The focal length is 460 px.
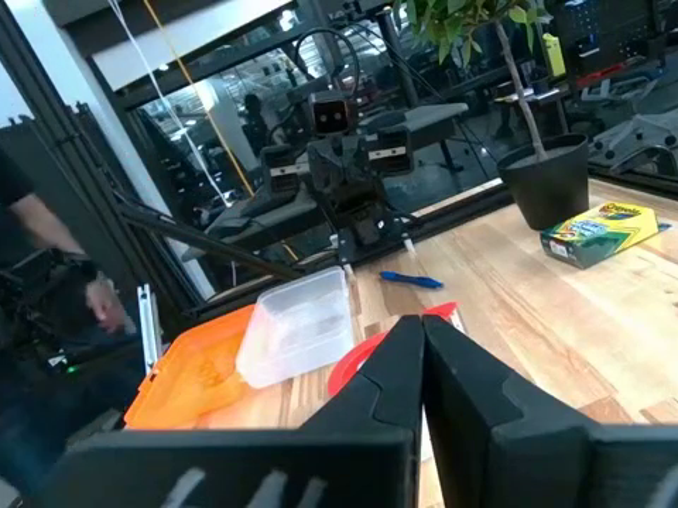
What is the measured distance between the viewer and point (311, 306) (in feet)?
2.205

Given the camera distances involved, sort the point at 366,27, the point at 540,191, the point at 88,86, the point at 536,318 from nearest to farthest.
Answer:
the point at 536,318
the point at 540,191
the point at 366,27
the point at 88,86

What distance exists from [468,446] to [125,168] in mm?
3908

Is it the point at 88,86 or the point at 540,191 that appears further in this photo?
the point at 88,86

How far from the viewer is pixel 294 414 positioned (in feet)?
1.472

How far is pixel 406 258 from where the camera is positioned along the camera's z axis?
0.724 meters

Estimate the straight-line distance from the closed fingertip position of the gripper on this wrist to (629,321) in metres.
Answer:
0.346

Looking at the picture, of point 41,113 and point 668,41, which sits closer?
point 41,113

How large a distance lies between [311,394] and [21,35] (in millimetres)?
648

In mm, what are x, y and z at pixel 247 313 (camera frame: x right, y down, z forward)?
(-135, 90, 708)

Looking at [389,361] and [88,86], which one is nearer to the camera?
[389,361]

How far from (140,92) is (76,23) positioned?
63.0 centimetres

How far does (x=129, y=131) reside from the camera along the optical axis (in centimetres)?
379.9

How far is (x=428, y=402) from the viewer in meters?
0.090

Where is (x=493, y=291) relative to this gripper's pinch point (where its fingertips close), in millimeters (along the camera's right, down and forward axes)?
(157, 24, 405)

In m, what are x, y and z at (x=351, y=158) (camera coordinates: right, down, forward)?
(0.017, -0.119, 0.576)

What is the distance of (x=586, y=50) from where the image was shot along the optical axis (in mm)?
2220

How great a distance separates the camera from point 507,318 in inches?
17.71

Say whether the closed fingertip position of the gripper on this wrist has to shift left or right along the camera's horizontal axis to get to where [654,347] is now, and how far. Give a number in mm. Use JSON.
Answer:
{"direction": "right", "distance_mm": 220}

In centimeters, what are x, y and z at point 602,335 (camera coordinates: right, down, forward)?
(22.2, 6.9, 36.6)

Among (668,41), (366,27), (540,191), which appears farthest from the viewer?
(668,41)

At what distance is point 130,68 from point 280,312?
3.774 metres

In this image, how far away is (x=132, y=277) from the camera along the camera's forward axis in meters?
0.791

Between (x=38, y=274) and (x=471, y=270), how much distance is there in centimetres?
72.7

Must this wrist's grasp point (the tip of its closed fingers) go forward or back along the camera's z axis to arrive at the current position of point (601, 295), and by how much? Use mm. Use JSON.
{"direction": "forward", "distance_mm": 309}

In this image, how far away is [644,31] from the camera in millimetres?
2179

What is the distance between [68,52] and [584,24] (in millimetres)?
3525
